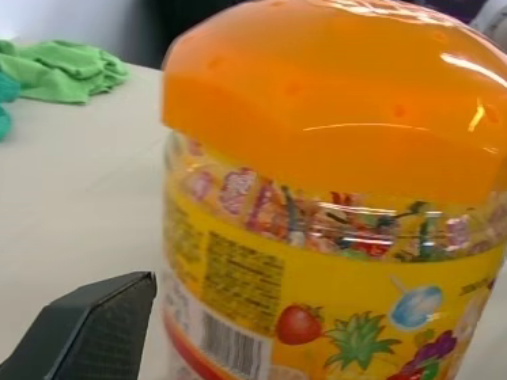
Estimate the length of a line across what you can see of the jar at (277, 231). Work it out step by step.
True span ≈ 11.8 cm
Edges: (163, 182), (478, 319)
Span in the image = sqrt((478 - 163)^2 + (319 - 182)^2) = 344 px
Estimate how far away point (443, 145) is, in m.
0.137
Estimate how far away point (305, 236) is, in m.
0.155
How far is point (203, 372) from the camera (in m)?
0.202
